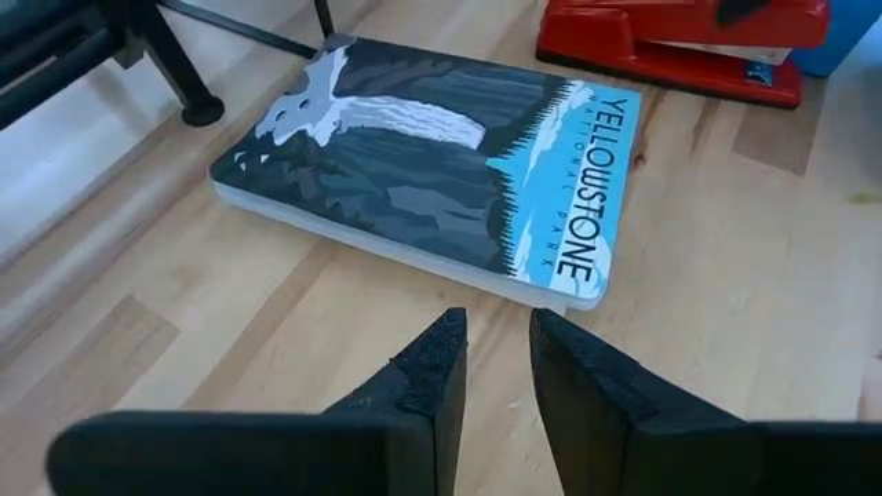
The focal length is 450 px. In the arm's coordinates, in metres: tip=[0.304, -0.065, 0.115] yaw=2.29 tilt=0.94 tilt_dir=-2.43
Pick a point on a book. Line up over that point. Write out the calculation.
Book: at (445, 159)
Spot straight below the gripper: (465, 430)
Offset right in the picture ≈ -0.009 m
Offset up in the picture ≈ 0.137 m
Picture right, in the arm's axes = (cos(yaw), sin(yaw)) = (cos(2.29), sin(2.29)) = (-0.659, 0.752)
Picture up, in the arm's axes = (-sin(yaw), cos(yaw)) = (-0.752, -0.659)
Move = offset right × picture right + offset up × picture up = -0.009 × (-0.659, 0.752) + 0.137 × (-0.752, -0.659) = (-0.097, -0.097) m
Goal = tip + move = (0.304, -0.065) + (-0.097, -0.097) = (0.207, -0.162) m
Distance to move = √((-0.097)² + (-0.097)²) = 0.137 m
Lined up already (within 0.02 m)? 0.137 ≥ 0.02, so no
